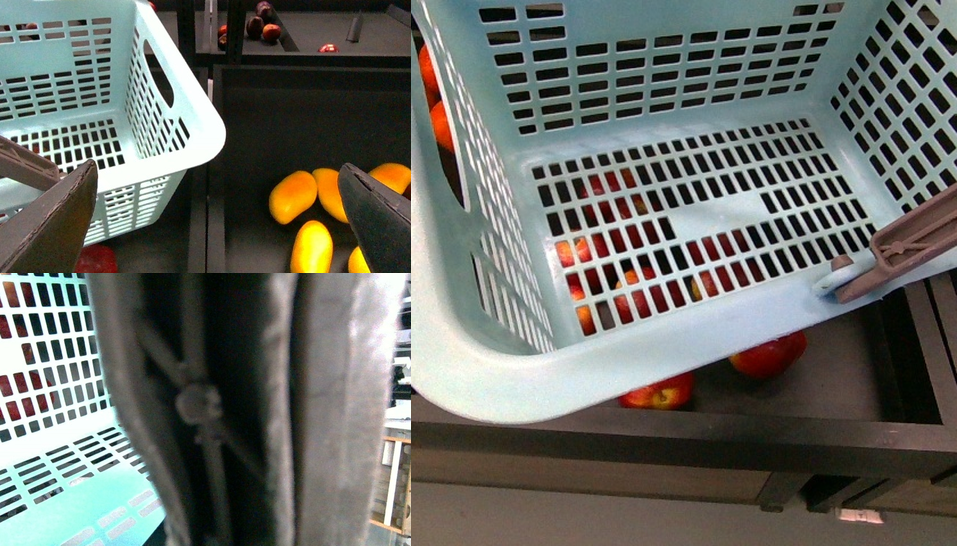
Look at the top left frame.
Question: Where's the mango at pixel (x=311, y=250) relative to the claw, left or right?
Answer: right

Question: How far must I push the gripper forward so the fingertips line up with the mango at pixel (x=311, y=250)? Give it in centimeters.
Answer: approximately 19.4cm

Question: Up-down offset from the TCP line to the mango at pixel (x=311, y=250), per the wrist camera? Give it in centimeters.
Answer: down 33.6cm

